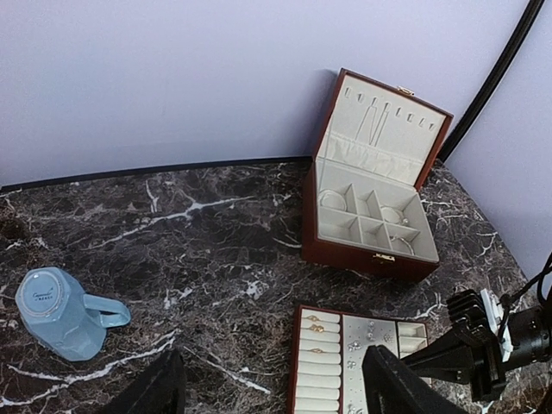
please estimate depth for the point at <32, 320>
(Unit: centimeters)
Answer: About 19.2 cm
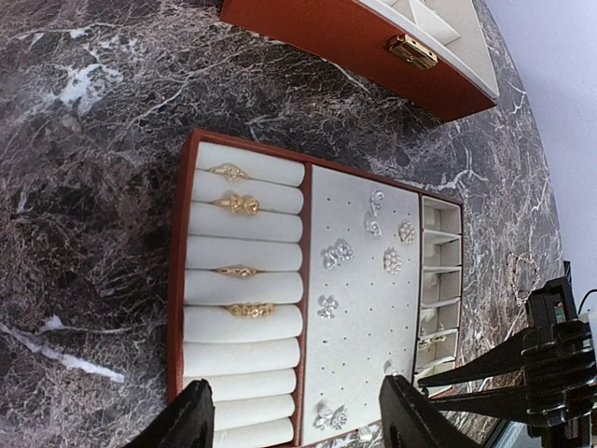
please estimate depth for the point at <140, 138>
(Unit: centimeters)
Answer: About 13.9 cm
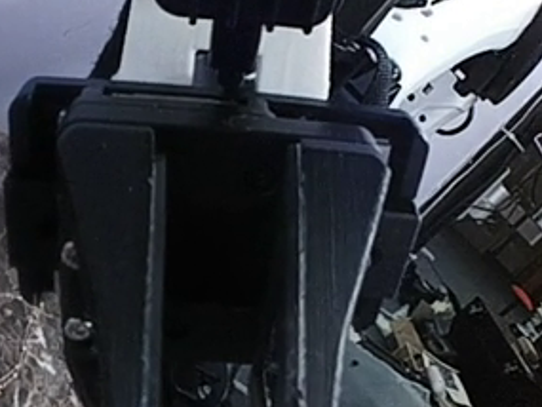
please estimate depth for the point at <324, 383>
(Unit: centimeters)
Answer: About 10.4 cm
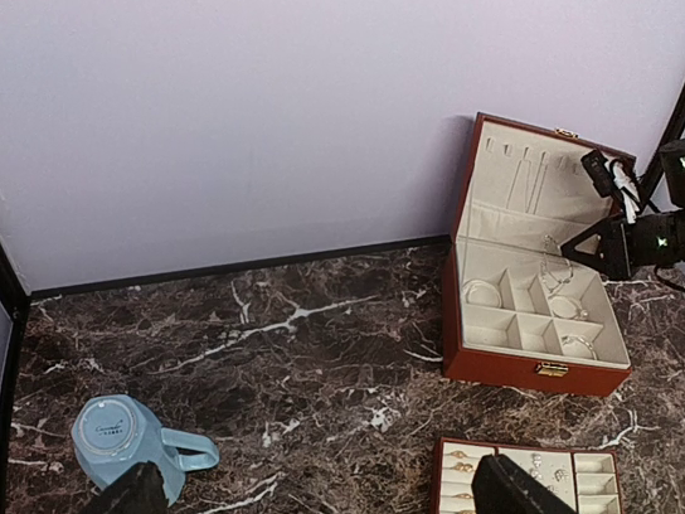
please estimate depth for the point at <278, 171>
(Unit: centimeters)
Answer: About 51.3 cm
